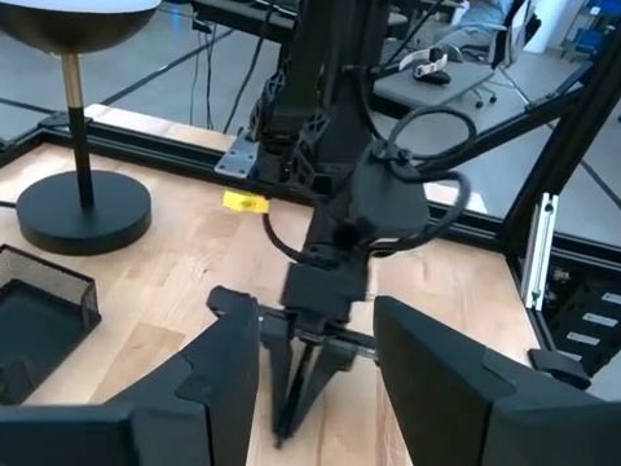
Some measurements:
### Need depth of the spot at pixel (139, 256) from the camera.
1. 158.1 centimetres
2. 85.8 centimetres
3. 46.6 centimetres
3

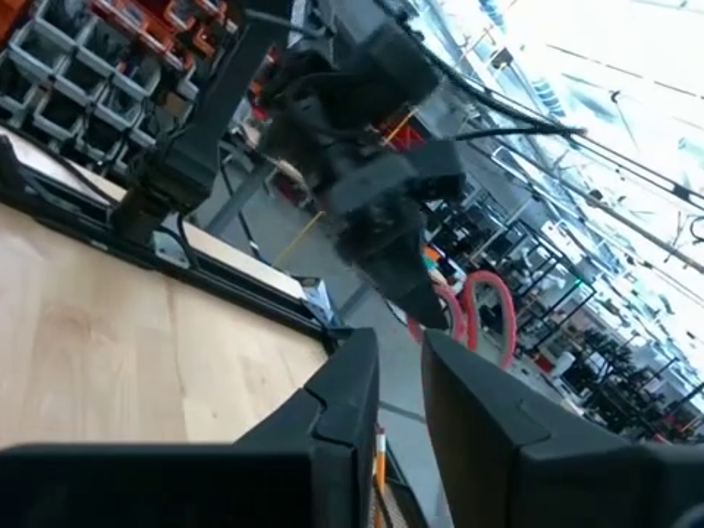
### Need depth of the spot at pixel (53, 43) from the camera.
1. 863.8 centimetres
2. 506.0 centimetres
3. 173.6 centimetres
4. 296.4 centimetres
3

